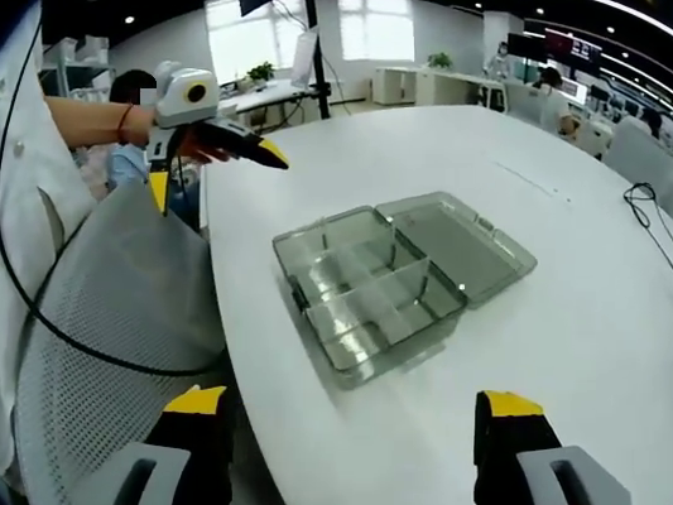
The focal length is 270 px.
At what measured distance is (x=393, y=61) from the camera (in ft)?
13.654

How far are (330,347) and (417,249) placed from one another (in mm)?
117

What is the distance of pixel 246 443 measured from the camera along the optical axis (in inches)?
6.21

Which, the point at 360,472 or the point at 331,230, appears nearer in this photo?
the point at 360,472

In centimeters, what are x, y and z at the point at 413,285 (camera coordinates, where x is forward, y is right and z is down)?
(22.8, 6.8, 2.9)

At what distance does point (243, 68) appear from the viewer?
3494mm

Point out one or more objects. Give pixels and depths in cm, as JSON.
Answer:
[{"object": "box", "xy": [373, 297], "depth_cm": 21.3}]

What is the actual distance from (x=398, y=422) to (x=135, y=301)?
23.6cm

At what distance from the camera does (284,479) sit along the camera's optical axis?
0.135 metres

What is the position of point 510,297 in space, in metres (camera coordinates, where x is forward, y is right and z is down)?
(0.230, 0.178, 0.043)

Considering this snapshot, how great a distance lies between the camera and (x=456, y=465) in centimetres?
12.8

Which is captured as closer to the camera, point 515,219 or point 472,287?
point 472,287

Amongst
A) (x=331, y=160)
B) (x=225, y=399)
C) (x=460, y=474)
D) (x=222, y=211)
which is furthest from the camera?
(x=331, y=160)

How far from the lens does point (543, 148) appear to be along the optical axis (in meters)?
0.582

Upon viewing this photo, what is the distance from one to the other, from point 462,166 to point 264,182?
1.252ft

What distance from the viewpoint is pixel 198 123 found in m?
0.269

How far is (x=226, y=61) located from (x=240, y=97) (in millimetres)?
2302

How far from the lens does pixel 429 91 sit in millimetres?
3127
